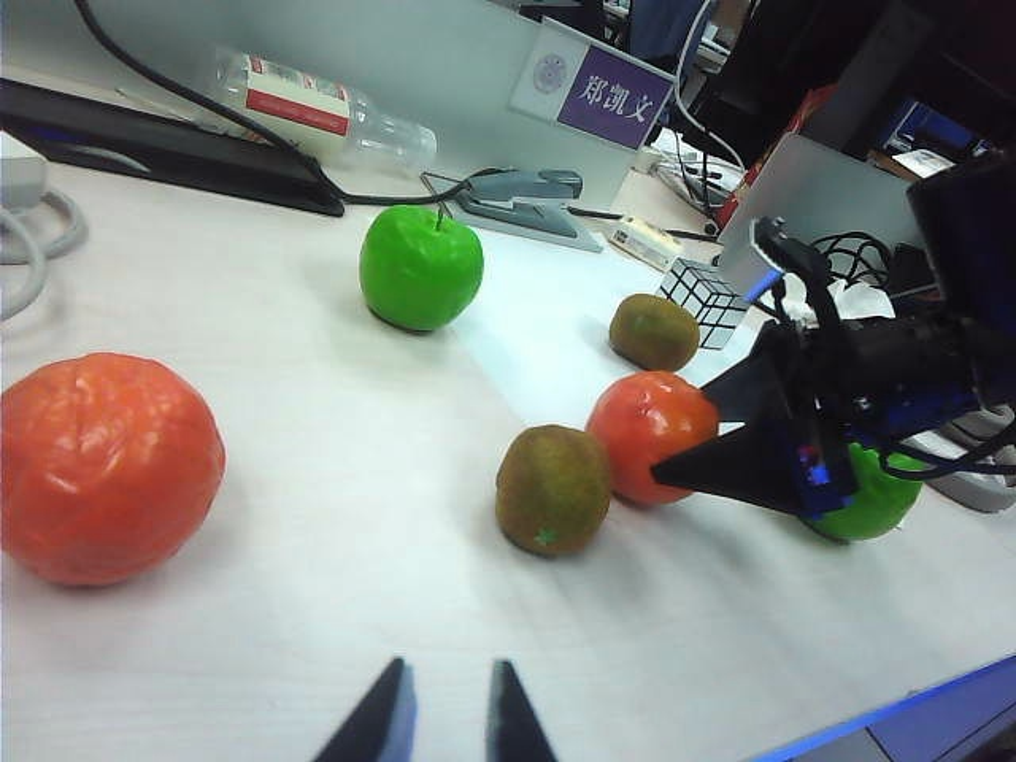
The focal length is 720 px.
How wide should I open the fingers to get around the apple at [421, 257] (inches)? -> 3.0 inches
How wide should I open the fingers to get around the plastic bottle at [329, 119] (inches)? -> 2.5 inches
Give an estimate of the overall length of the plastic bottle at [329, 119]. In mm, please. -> 195 millimeters
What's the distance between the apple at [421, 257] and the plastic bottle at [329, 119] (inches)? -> 9.2 inches
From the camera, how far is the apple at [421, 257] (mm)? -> 437 millimeters
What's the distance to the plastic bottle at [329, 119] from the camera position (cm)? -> 59.7 centimeters
